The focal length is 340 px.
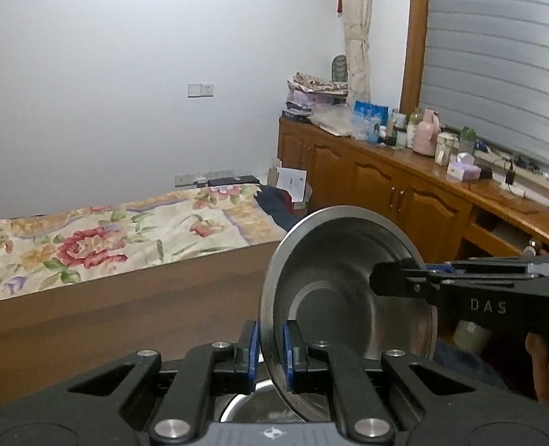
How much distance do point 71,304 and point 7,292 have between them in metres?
0.630

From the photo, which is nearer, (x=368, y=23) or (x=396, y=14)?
(x=396, y=14)

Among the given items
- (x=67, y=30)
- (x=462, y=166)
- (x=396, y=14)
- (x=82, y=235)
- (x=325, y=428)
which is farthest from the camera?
(x=396, y=14)

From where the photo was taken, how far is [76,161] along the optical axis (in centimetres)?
184.9

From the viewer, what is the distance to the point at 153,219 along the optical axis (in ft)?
4.282

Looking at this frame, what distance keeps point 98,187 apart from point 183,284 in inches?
71.50

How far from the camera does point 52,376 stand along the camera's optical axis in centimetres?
31.1

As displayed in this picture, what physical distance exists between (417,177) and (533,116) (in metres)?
0.734

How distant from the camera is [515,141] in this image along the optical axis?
1.368 m

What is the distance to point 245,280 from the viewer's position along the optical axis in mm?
535

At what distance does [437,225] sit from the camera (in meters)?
1.351

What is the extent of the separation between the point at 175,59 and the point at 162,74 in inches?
5.01

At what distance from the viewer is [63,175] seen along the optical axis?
1836 millimetres

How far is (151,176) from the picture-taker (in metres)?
2.152

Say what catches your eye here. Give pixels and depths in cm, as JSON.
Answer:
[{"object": "round steel bowl", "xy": [344, 295], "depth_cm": 21.2}, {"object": "brown table", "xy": [89, 322], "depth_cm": 40.7}, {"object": "floral cover", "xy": [89, 245], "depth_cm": 108.9}, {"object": "wooden sideboard", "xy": [408, 181], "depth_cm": 147.2}]

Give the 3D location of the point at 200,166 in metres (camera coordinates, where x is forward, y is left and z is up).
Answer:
(2.292, 0.511, 0.393)

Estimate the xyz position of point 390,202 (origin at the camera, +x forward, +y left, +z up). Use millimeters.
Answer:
(1591, -566, 107)

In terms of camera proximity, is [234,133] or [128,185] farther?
[234,133]
